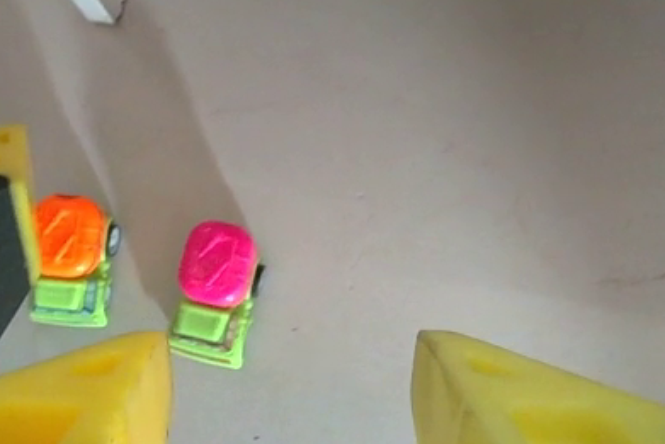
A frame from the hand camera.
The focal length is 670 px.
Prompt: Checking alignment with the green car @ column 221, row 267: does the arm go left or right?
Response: left

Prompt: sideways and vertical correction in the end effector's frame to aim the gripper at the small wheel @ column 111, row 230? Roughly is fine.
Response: left by 7 centimetres; down by 8 centimetres

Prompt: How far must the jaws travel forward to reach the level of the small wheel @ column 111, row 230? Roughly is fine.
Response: 15 centimetres

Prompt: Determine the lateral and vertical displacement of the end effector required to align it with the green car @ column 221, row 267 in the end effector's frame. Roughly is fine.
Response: left by 2 centimetres; down by 8 centimetres

